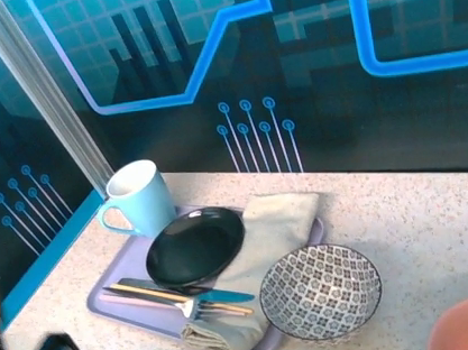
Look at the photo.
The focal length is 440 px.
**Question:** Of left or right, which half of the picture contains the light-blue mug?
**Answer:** Left

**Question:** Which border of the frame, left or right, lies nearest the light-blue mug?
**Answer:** Left

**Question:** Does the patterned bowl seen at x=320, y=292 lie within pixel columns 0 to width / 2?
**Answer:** No

